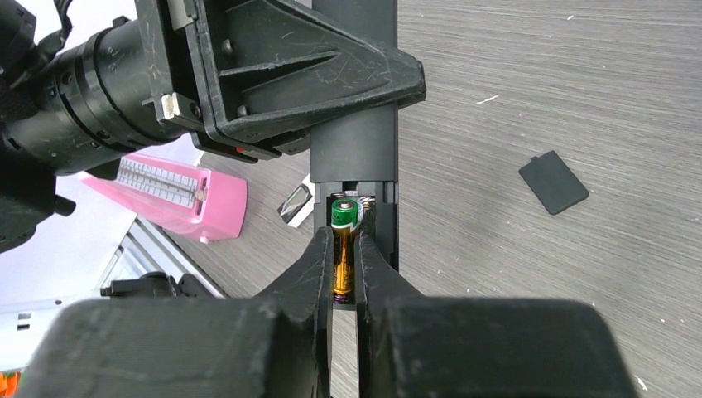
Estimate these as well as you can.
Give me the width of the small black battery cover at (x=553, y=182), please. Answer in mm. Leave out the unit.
39

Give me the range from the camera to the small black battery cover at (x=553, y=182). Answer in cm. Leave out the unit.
34.4

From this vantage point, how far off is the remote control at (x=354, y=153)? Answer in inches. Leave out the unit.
5.9

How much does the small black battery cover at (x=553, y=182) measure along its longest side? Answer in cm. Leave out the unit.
5.9

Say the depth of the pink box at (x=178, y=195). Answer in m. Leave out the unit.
0.475

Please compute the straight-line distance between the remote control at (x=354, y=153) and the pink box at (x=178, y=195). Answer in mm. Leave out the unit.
401

